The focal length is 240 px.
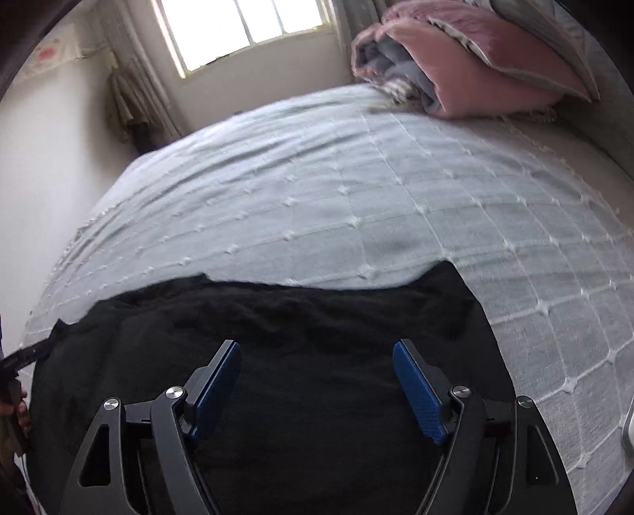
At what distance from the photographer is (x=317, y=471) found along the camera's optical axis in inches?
3.95

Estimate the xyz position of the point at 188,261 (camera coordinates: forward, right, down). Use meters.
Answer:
(0.263, -0.155, -0.017)

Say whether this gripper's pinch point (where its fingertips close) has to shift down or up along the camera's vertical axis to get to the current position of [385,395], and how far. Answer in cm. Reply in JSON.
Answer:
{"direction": "down", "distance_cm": 3.2}

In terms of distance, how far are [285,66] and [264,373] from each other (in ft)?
7.227

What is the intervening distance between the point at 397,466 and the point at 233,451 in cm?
9.4

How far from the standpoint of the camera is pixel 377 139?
1.269ft

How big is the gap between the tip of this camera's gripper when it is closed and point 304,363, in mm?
28

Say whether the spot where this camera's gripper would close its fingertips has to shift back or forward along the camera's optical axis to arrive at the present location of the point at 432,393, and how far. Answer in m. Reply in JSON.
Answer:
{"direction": "back", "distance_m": 0.057}

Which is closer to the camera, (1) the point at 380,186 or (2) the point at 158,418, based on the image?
(2) the point at 158,418

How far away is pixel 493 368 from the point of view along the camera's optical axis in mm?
116

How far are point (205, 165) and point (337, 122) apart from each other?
333mm

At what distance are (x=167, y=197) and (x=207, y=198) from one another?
0.154m

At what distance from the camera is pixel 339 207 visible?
0.877 feet

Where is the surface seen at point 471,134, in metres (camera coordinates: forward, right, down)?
(0.355, 0.302, -0.279)

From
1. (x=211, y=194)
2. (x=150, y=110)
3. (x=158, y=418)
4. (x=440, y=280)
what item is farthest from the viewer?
(x=150, y=110)

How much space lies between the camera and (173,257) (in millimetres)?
274

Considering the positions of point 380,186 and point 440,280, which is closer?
point 440,280

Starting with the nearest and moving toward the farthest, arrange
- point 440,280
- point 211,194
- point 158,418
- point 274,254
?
point 158,418 → point 440,280 → point 274,254 → point 211,194

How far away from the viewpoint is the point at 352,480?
9.4cm

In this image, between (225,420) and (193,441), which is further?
(225,420)

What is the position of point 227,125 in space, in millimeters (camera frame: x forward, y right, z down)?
(820, -375, -618)

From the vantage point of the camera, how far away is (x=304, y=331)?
160 millimetres

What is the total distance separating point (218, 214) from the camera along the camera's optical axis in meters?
0.316

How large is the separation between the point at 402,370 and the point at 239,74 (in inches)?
89.82

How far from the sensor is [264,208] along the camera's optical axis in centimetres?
30.0

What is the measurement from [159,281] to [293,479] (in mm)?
247

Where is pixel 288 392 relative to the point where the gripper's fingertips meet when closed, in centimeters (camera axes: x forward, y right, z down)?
(0.5, -1.9, 3.4)
